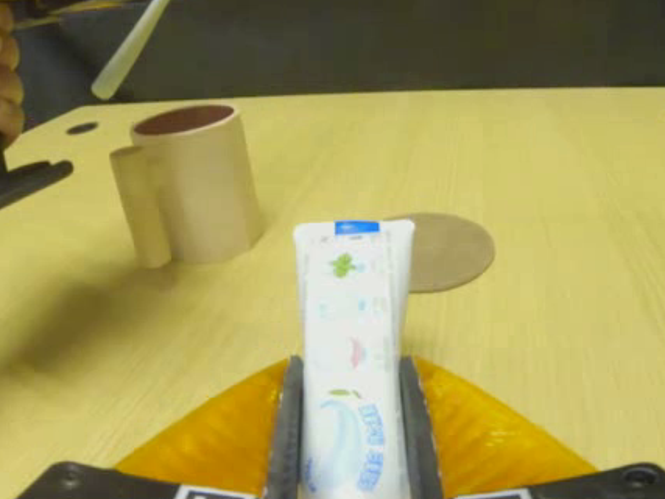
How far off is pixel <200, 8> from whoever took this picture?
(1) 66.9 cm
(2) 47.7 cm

1

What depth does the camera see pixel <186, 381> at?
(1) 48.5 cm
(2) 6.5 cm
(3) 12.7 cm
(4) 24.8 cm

4

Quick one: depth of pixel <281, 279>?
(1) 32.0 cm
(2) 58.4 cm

1

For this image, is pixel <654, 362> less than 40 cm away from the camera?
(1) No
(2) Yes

2

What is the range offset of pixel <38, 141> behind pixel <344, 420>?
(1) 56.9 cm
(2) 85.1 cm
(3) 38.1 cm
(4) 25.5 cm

1

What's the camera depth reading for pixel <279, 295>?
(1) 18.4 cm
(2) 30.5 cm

2

